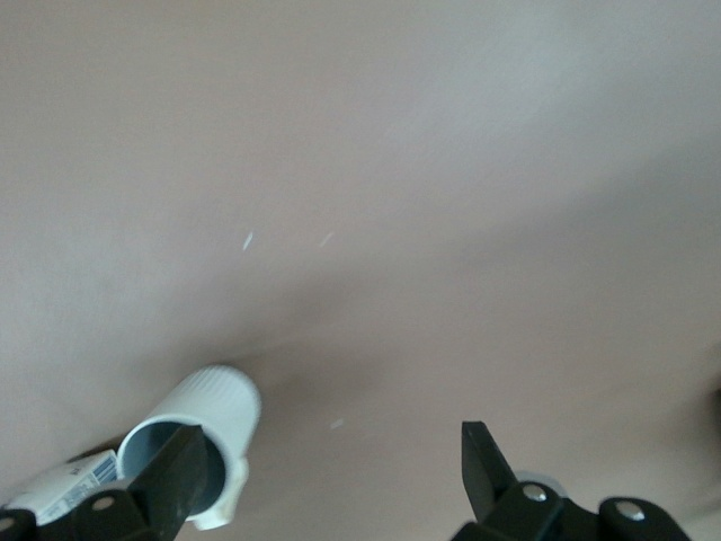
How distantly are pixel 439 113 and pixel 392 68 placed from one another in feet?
0.171

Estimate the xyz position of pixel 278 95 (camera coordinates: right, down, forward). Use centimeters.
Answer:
(-6.9, -14.3, 35.2)

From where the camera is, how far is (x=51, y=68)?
0.346 metres

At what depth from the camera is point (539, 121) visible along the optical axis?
0.356 meters

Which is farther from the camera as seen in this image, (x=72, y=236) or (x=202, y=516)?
(x=72, y=236)

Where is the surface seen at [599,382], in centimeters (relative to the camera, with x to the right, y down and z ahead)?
(21.8, 10.2, 39.8)

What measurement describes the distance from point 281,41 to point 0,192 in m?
0.267

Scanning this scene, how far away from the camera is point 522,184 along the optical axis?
366mm

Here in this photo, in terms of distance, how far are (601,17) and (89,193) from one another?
17.34 inches

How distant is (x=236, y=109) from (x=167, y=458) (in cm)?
29.9

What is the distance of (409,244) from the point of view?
14.74 inches

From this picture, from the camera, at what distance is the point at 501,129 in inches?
14.07

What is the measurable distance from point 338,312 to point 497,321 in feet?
0.463

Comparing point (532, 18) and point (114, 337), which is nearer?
point (532, 18)

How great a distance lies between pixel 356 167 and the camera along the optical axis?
363 mm

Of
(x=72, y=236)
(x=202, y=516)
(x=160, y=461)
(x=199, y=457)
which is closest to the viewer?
(x=160, y=461)

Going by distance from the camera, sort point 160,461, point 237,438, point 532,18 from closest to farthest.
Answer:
point 160,461 < point 237,438 < point 532,18

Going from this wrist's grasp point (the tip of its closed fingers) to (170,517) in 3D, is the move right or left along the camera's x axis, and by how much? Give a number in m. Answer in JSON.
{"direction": "left", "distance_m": 0.044}

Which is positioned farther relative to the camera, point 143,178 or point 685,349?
point 685,349

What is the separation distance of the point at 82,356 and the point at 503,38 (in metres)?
0.451

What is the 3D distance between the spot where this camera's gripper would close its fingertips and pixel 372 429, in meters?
0.258

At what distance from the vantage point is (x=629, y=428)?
0.407m

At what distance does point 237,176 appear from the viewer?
0.363 meters

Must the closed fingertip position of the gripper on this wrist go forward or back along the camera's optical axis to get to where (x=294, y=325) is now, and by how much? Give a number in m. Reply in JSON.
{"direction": "forward", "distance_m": 0.223}

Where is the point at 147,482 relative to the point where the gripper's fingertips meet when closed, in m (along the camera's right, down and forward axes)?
(-0.046, -0.004, -0.049)

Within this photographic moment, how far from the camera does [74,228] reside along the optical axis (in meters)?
0.369

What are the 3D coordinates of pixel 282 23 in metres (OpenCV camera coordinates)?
(-0.064, -0.197, 0.342)
